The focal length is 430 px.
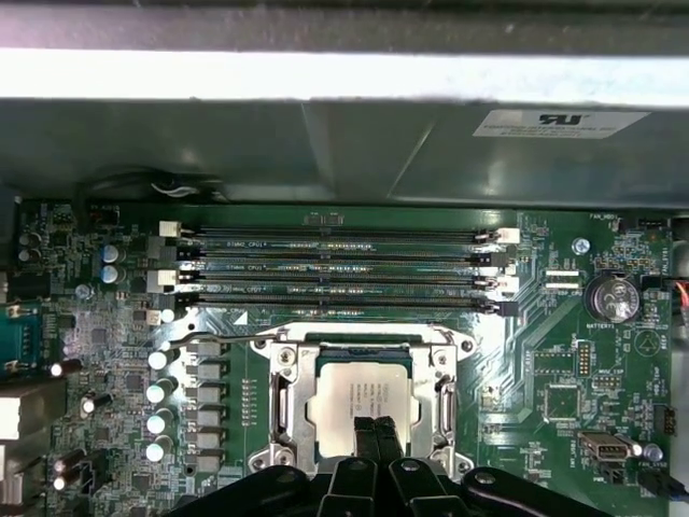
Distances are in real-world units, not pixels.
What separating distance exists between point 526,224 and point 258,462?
6.47 inches

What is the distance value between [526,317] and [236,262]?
13.5 centimetres

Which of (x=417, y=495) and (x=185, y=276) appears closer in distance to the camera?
(x=417, y=495)

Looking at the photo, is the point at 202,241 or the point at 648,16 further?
the point at 202,241

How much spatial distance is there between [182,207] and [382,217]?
0.301 ft

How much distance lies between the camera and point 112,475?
0.636 ft

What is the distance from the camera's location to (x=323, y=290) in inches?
7.64

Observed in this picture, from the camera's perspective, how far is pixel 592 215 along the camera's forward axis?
19.6 centimetres

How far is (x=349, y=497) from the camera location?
0.298 feet

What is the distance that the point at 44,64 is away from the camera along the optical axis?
0.155 feet

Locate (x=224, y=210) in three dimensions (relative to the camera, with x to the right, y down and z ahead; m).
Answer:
(-0.054, -0.025, 0.195)

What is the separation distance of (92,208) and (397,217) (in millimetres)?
141

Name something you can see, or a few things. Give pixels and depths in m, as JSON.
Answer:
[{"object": "round coin battery", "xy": [613, 296], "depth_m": 0.190}, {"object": "cpu cover", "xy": [282, 400], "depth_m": 0.190}]

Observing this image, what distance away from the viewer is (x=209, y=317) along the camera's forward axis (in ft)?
0.64

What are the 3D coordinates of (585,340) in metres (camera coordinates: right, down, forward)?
(0.112, 0.035, 0.196)

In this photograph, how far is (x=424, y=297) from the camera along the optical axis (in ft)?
0.64

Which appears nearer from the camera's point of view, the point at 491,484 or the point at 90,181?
the point at 491,484

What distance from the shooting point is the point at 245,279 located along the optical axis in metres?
0.19
